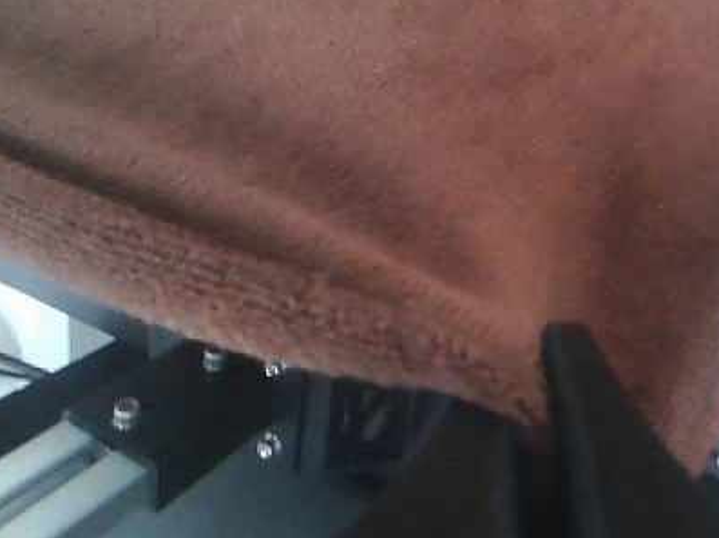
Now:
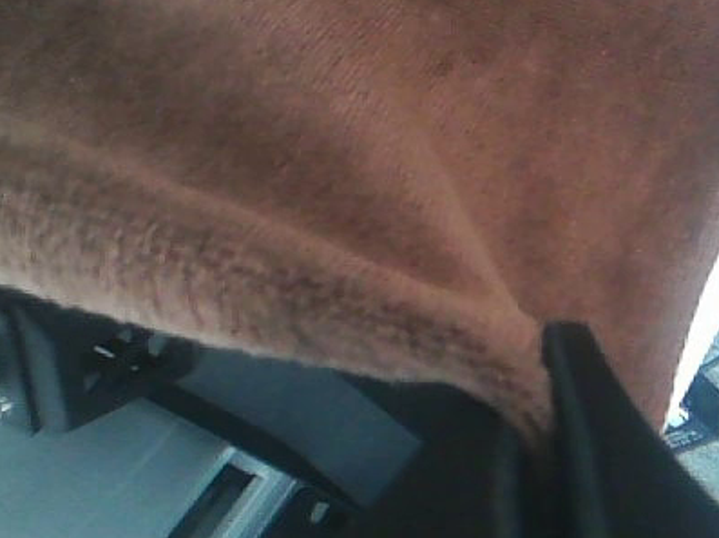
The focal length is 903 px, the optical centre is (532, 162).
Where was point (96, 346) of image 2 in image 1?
[350, 401]
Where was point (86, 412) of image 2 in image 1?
[335, 459]
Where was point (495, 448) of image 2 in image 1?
on the gripper
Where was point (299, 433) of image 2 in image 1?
hidden
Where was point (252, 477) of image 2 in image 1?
out of view
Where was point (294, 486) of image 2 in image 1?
out of view
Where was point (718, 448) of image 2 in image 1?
out of view
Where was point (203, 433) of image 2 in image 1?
hidden
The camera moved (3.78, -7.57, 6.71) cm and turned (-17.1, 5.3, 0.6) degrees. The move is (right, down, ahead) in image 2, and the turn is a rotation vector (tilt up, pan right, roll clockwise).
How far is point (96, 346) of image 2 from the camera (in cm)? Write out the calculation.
Same point in image 1: (350, 401)
Lens distortion: small
With the camera's turn undone = (350, 401) rotated by (17.1, -5.3, -0.6) degrees = (269, 130)
Shift in y = 130 - 346 = -216 px
Pixels from centre = 130 - 162 = -32 px
Depth = (focal length * move down - pixels from centre * move ahead) / shift = (903 * (-7.57) - (-32) * 6.71) / (-216) = (-6835.71 - (-214.72)) / (-216) = -6620.99 / (-216) = 30.7 cm
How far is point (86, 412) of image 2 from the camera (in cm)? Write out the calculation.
Same point in image 1: (335, 459)
Lens distortion: small
With the camera's turn undone = (335, 459) rotated by (17.1, -5.3, -0.6) degrees = (259, 185)
Shift in y = 185 - 412 = -227 px
Pixels from centre = 185 - 162 = 23 px
Depth = (focal length * move down - pixels from centre * move ahead) / shift = (903 * (-7.57) - 23 * 6.71) / (-227) = (-6835.71 - 154.33) / (-227) = -6990.04 / (-227) = 30.8 cm
